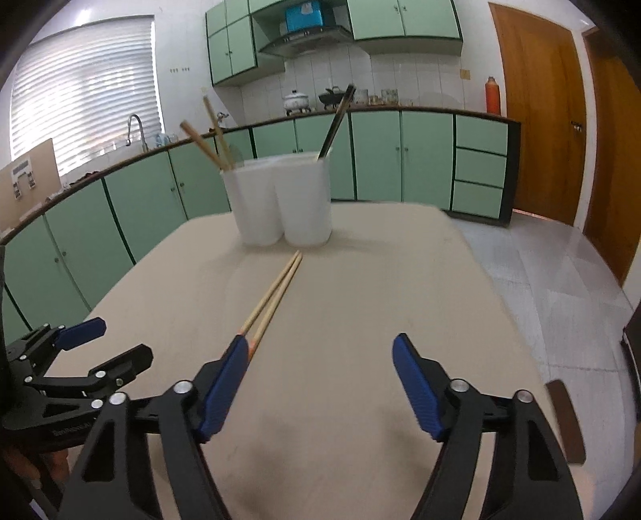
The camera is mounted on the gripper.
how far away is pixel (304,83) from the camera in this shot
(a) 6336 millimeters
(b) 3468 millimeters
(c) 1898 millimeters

c

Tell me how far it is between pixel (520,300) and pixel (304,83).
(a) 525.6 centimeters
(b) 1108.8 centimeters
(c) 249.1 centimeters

c

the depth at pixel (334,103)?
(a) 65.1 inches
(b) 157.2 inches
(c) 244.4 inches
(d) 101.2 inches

a

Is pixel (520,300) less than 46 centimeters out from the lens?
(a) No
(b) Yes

a

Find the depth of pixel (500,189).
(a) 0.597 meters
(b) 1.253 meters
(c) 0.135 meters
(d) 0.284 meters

b

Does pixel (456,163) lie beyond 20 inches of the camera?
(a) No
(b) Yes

b

